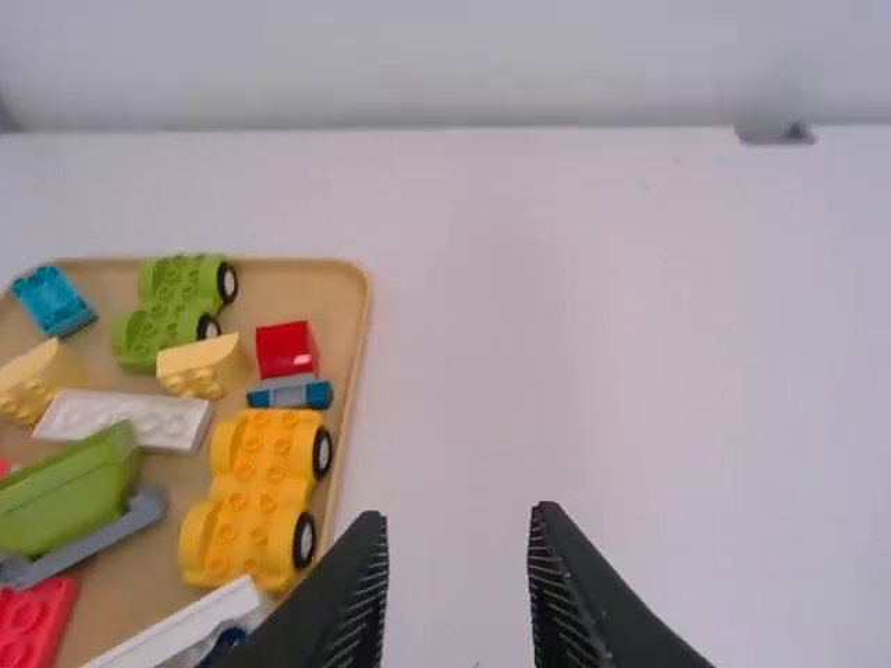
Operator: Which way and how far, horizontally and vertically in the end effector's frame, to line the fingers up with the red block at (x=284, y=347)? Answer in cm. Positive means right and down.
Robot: (-10.7, 7.9)
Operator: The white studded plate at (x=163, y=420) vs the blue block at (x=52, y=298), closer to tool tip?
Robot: white studded plate
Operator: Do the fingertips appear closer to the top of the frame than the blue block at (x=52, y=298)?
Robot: no
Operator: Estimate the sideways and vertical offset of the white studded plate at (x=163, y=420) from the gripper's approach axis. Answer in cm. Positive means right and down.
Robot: (-17.2, 10.9)
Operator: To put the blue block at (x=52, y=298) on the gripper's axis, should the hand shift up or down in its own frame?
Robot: down
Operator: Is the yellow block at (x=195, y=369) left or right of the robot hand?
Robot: left
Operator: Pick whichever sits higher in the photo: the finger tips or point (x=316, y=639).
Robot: the finger tips
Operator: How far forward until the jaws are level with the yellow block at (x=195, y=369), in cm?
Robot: 20.6
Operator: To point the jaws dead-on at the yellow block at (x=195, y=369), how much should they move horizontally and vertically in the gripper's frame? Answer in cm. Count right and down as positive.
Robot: (-15.4, 8.2)
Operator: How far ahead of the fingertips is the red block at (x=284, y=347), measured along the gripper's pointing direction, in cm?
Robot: 22.7
